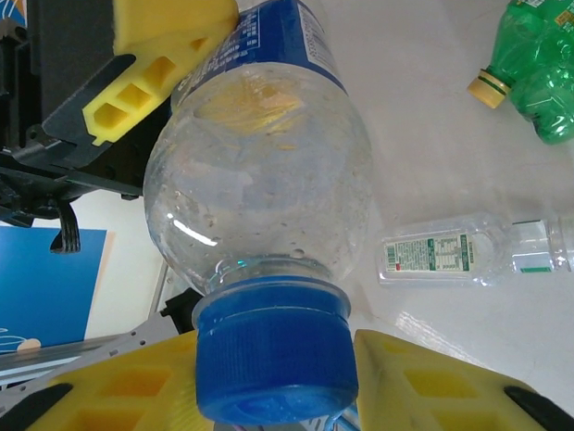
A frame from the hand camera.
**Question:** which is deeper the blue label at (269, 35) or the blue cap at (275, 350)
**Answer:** blue label

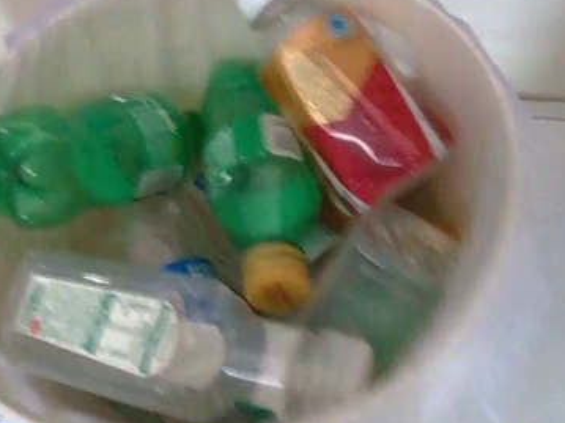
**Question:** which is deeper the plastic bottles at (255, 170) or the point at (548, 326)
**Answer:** point at (548, 326)

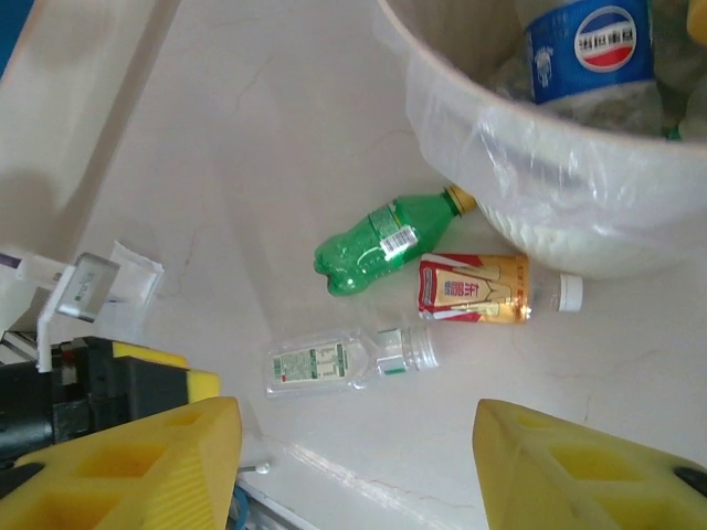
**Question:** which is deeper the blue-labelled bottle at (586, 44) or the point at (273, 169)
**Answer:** point at (273, 169)

